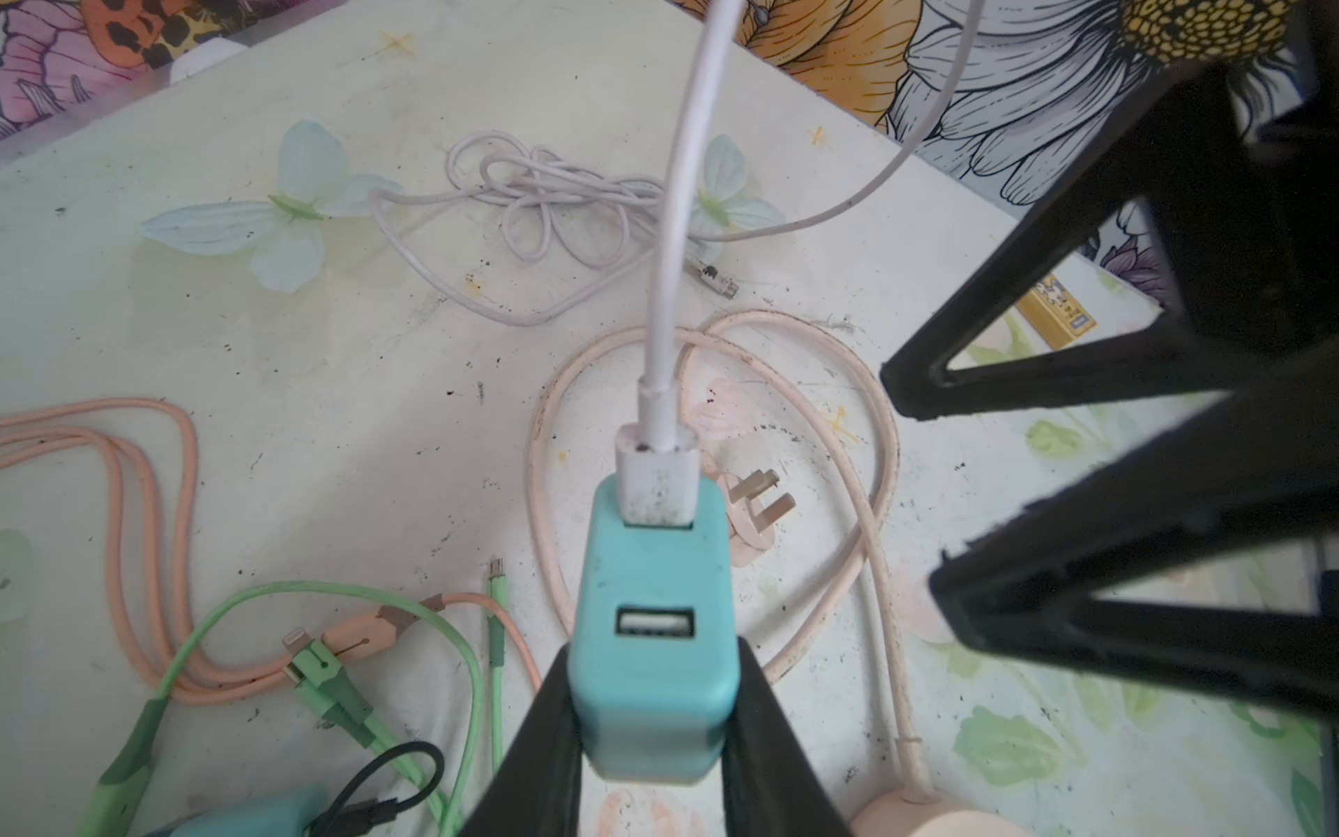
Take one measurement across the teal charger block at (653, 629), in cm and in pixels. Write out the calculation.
Actual size: about 2.5 cm
Edges: (575, 627), (735, 632)
Size in the image = sqrt((735 - 575)^2 + (632 - 627)^2) = 160 px
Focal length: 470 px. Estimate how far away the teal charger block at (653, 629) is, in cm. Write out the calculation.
Depth = focal length * actual size / size in the image = 470 * 2.5 / 160 = 7.3 cm
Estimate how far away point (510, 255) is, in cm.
26.8
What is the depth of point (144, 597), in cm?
17.6
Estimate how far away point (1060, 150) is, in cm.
38.9
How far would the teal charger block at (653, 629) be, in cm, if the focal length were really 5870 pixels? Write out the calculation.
Depth = focal length * actual size / size in the image = 5870 * 2.5 / 160 = 91.7 cm
